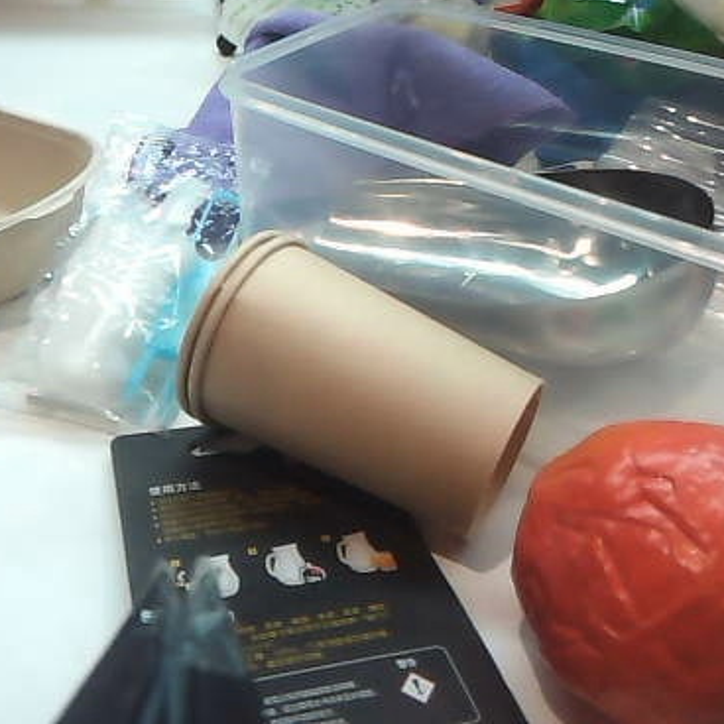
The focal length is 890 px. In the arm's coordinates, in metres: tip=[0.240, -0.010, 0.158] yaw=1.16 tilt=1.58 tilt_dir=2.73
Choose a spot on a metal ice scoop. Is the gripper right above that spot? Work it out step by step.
Metal ice scoop: pixel (494, 264)
Spot straight below the gripper: below the image
Offset right in the image ≈ 0.081 m
Offset up in the image ≈ 0.188 m
Image right, in the arm's axes = (cos(yaw), sin(yaw)) = (cos(1.16), sin(1.16)) = (0.399, 0.917)
Image up, in the arm's axes = (-sin(yaw), cos(yaw)) = (-0.917, 0.399)
Move = offset right * image right + offset up * image up = 0.081 * (0.399, 0.917) + 0.188 * (-0.917, 0.399) = (-0.140, 0.149) m
Target = tip + move = (0.240, -0.010) + (-0.140, 0.149) = (0.100, 0.139) m
Distance to move = sqrt((-0.140)^2 + 0.149^2) = 0.204 m
Lined up (within 0.02 m)? 0.204 >= 0.02, so no
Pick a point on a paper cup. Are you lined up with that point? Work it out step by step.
Paper cup: pixel (355, 406)
Spot straight below the gripper: below the image
Offset right in the image ≈ 0.034 m
Offset up in the image ≈ 0.143 m
Image right, in the arm's axes = (cos(yaw), sin(yaw)) = (cos(1.16), sin(1.16)) = (0.399, 0.917)
Image up, in the arm's axes = (-sin(yaw), cos(yaw)) = (-0.917, 0.399)
Move = offset right * image right + offset up * image up = 0.034 * (0.399, 0.917) + 0.143 * (-0.917, 0.399) = (-0.118, 0.088) m
Target = tip + move = (0.240, -0.010) + (-0.118, 0.088) = (0.122, 0.078) m
Distance to move = sqrt((-0.118)^2 + 0.088^2) = 0.147 m
Lined up (within 0.02 m)? 0.147 >= 0.02, so no
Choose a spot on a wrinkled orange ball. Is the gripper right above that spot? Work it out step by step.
Wrinkled orange ball: pixel (681, 565)
Spot straight below the gripper: below the image
Offset right in the image ≈ 0.098 m
Offset up in the image ≈ 0.075 m
Image right, in the arm's axes = (cos(yaw), sin(yaw)) = (cos(1.16), sin(1.16)) = (0.399, 0.917)
Image up, in the arm's axes = (-sin(yaw), cos(yaw)) = (-0.917, 0.399)
Move = offset right * image right + offset up * image up = 0.098 * (0.399, 0.917) + 0.075 * (-0.917, 0.399) = (-0.030, 0.120) m
Target = tip + move = (0.240, -0.010) + (-0.030, 0.120) = (0.210, 0.110) m
Distance to move = sqrt((-0.030)^2 + 0.120^2) = 0.124 m
Lined up (within 0.02 m)? 0.124 >= 0.02, so no
